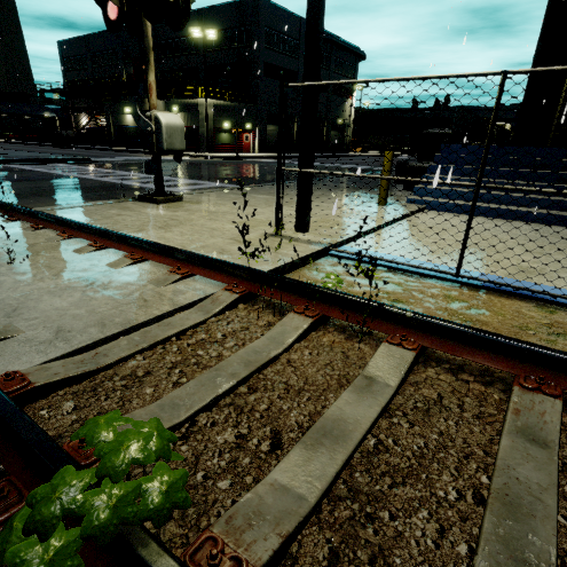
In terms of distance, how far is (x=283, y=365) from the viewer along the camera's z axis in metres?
2.39

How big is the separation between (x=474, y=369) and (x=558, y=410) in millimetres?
540

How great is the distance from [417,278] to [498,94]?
1.98m

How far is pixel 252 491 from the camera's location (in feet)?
4.67

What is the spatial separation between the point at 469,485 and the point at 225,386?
1.28 m

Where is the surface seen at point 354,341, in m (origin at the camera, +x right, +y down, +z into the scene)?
(0.52, 0.43, 2.69)

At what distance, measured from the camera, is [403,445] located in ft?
5.88

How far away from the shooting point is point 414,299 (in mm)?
3785

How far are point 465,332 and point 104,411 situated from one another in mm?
2183

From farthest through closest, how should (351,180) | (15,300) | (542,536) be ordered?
1. (351,180)
2. (15,300)
3. (542,536)

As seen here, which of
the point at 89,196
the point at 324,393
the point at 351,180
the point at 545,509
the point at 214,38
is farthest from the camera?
the point at 214,38

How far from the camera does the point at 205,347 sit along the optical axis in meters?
2.57

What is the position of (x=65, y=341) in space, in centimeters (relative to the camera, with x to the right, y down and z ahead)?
(-147, 40, 244)

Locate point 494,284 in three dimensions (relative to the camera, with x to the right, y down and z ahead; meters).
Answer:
(2.32, 0.02, 4.09)

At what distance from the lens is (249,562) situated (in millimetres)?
1136

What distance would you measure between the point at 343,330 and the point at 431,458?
4.15 ft

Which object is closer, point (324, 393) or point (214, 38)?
point (324, 393)

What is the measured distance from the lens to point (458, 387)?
7.34 ft

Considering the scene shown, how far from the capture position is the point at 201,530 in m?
1.34

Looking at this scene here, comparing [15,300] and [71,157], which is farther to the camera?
[71,157]

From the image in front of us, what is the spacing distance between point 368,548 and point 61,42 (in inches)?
3067

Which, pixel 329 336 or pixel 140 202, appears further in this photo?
pixel 140 202

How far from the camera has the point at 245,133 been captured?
41.0 m
